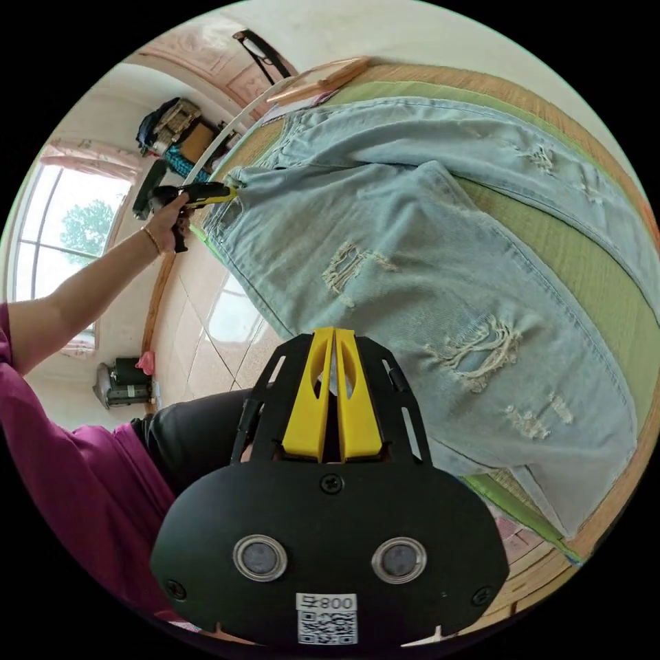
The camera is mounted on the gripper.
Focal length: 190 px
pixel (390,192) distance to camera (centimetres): 27.0
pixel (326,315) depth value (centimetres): 30.4
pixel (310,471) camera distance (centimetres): 4.7
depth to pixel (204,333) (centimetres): 167.6
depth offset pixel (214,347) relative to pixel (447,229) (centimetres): 133.0
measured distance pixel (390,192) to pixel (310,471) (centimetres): 37.4
